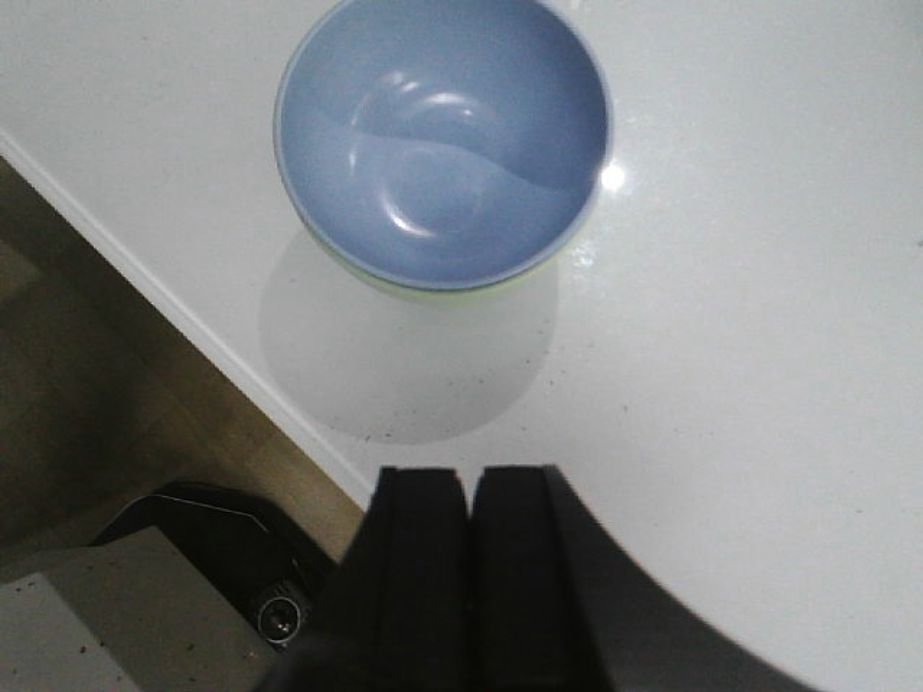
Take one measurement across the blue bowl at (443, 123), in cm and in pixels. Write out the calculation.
True size: about 13.2 cm
Edges: (276, 144), (606, 144)
Size in pixels = 606 - 276 = 330 px
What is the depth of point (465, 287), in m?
0.271
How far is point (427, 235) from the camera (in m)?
0.331
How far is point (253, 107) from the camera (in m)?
0.374
